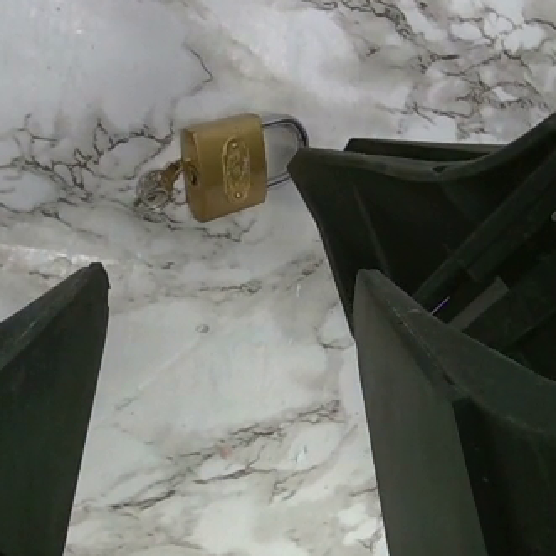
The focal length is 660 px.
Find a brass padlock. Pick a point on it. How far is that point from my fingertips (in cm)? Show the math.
Where the fingertips would meet: at (231, 286), depth ≈ 14.9 cm
Brass padlock: at (224, 165), depth ≈ 25.0 cm
Ahead = object depth - fingertip depth = 25.0 - 14.9 = 10.1 cm
Right of the fingertips ≈ -0.7 cm
Down from the fingertips ≈ -3.3 cm
Distance = sqrt(ahead^2 + right^2 + down^2) = sqrt(10.1^2 + (-0.7)^2 + (-3.3)^2) = 10.6 cm
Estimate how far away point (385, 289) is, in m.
0.13
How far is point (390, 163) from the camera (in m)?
0.21
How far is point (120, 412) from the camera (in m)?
0.27
